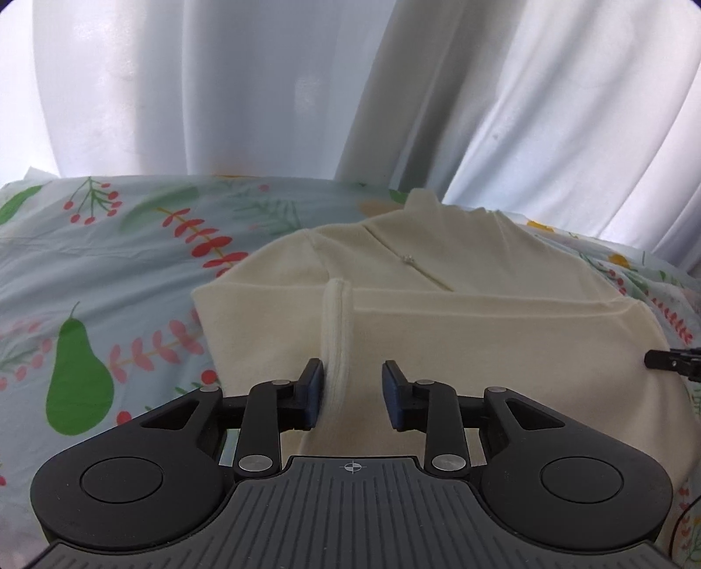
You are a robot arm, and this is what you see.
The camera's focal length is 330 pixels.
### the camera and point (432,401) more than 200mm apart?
no

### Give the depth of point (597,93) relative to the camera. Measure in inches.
10.6in

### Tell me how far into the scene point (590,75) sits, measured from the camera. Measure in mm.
250mm

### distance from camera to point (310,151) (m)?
0.317m

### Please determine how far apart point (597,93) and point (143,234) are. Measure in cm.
52.5cm

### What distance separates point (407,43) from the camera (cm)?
22.4cm

